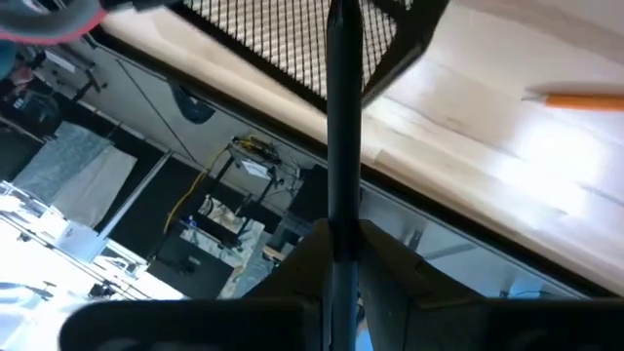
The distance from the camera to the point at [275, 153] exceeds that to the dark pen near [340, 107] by 3.04 m.
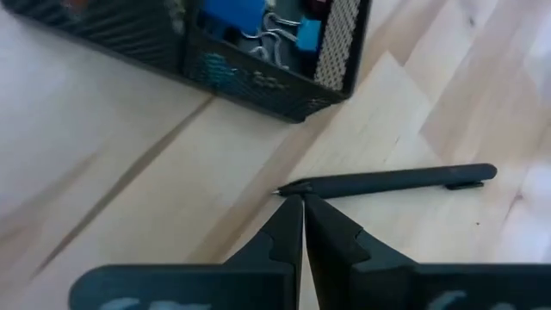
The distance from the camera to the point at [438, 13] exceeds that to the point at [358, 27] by 0.07 m.
